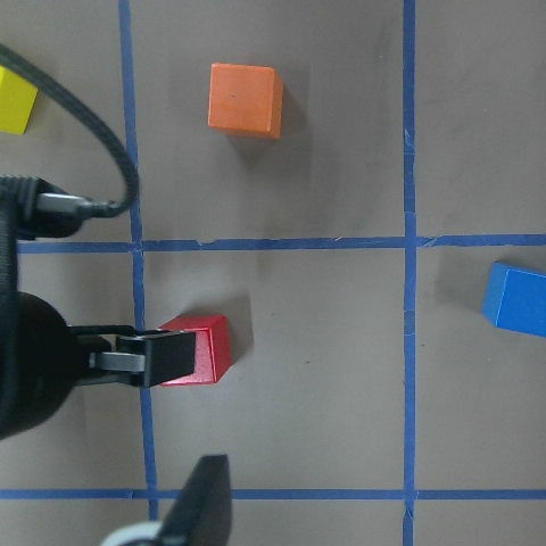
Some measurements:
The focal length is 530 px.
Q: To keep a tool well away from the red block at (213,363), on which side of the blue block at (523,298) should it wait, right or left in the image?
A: right
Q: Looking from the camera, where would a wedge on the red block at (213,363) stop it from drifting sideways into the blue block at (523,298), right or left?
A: right
